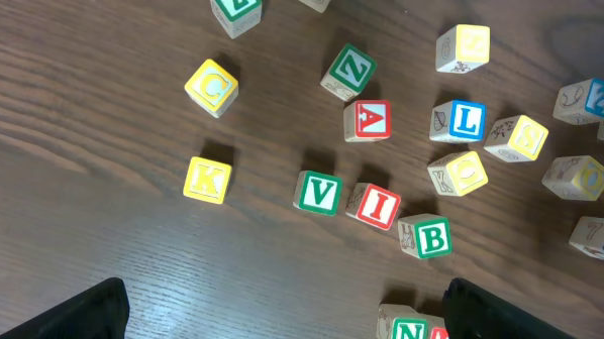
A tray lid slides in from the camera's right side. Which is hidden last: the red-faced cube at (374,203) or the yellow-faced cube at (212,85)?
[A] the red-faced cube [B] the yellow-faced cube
B
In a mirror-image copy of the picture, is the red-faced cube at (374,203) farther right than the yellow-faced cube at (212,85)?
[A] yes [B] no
B
